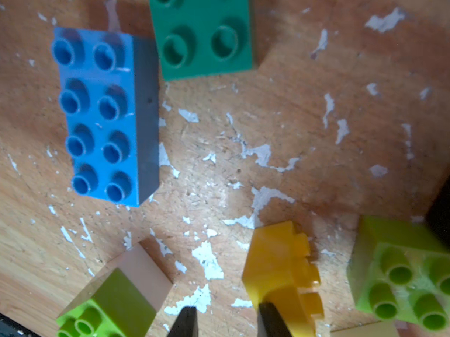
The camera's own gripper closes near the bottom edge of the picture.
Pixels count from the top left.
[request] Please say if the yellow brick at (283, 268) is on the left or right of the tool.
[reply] Right, judging by the image.
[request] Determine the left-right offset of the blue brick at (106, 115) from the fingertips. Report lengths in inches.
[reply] Roughly 1.9 inches left.
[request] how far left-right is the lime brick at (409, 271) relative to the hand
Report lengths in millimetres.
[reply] From here, 66 millimetres right.
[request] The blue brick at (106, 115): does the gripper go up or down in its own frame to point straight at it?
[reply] Go up.
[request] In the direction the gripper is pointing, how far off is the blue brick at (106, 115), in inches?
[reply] I'd say 1.3 inches.
